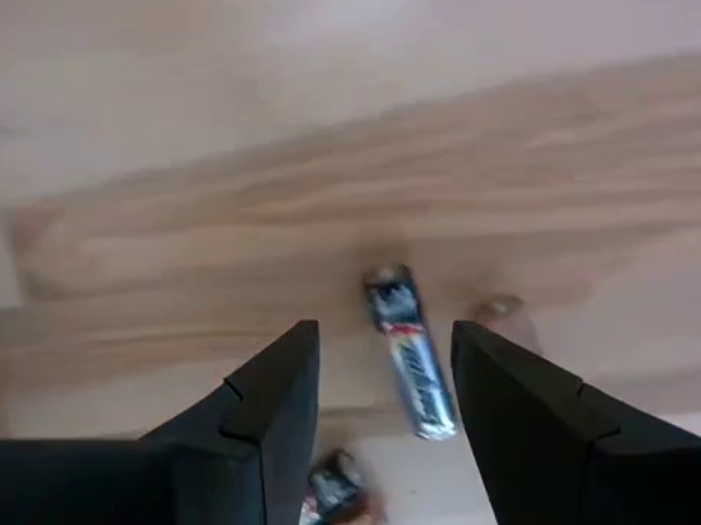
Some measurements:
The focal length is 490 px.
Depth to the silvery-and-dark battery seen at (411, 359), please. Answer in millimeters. approximately 132 mm
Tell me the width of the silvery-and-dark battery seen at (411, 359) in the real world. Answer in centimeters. approximately 1.1 cm
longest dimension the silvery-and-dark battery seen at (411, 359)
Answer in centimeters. approximately 5.2 cm
